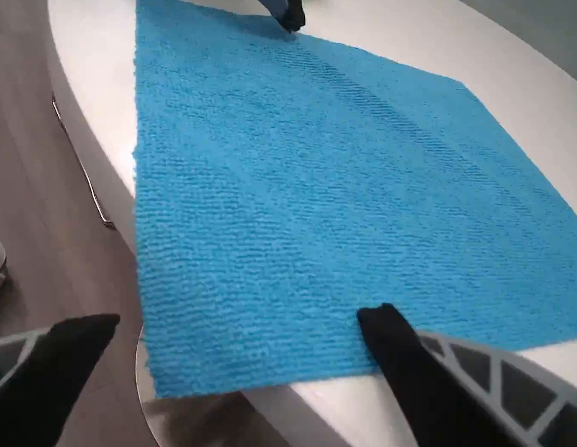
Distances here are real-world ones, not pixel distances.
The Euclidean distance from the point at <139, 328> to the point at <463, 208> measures 81 cm.
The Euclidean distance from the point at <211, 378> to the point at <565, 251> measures 22 cm.
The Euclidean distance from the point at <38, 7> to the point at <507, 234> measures 197 cm.
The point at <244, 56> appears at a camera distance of 22 cm.
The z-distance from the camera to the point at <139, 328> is 87 cm.
